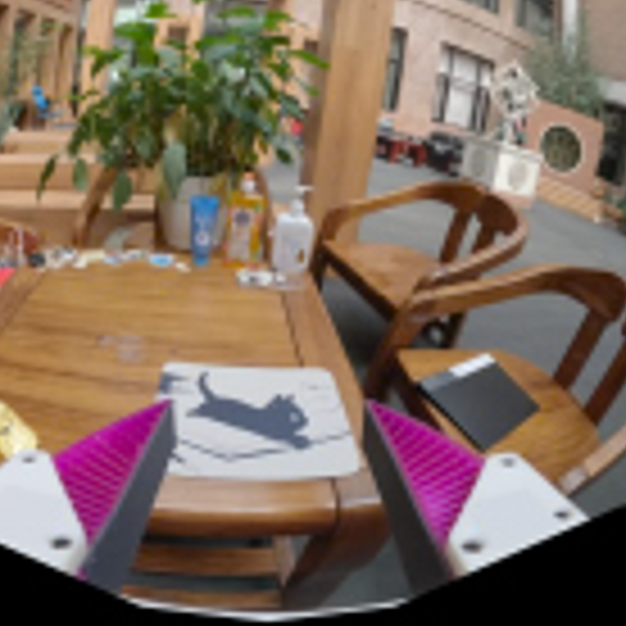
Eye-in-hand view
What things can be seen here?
There is a wooden table, a pale mat, a potted plant, a blue tube, two bottles, wooden chairs and a flat black item on a chair.
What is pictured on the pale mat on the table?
A dark cat silhouette
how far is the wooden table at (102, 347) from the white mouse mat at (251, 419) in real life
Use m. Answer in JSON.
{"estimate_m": 0.27}
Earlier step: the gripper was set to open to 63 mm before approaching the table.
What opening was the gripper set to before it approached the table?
It was set to open to 63 mm.
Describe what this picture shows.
A gripper with pink-lined fingers is held in front of a wooden table with a mat, some bottles and a potted plant, with wooden chairs to the right and a courtyard-like space behind.
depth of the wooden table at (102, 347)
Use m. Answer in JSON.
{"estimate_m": 0.57}
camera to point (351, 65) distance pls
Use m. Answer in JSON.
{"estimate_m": 1.63}
